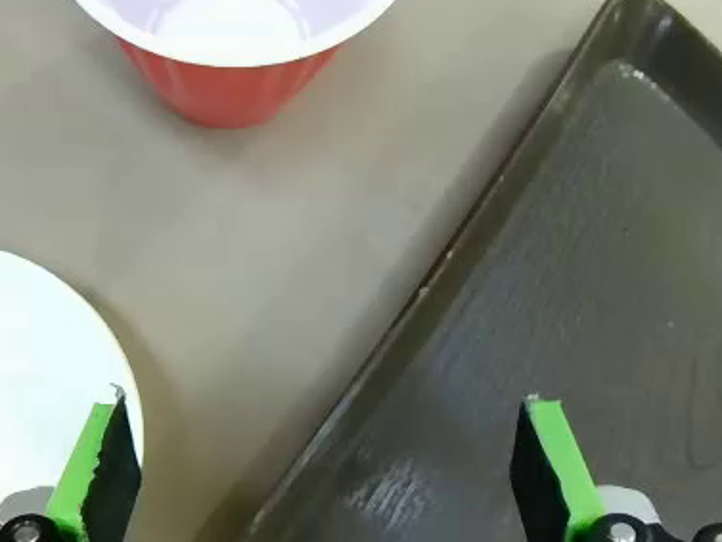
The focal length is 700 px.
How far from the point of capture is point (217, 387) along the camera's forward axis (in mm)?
241

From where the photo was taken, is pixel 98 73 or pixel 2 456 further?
pixel 98 73

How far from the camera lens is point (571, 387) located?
0.866 ft

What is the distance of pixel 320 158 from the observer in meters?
0.256

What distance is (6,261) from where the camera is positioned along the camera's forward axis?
186 mm

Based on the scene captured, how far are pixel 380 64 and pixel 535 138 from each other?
2.63 inches

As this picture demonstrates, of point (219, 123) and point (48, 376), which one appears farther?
point (219, 123)

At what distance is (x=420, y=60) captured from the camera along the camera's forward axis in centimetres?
26.7

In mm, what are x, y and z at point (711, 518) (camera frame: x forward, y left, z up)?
(272, -157, -112)

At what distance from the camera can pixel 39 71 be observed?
9.35 inches

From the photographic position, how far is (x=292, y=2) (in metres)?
0.240

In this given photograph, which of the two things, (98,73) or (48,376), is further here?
(98,73)

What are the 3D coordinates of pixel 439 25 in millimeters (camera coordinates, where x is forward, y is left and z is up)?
(270, -33, 99)

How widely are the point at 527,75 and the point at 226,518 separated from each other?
0.210 m

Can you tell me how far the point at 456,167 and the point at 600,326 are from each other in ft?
0.283

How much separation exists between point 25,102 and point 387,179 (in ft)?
0.464

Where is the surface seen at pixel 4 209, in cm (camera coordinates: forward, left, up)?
(23.1, 13.0, 2.1)

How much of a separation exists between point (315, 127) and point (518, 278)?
9.7cm

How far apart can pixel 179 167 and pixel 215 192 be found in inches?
0.64

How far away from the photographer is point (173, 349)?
24.0 centimetres

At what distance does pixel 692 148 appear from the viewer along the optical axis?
0.286 m
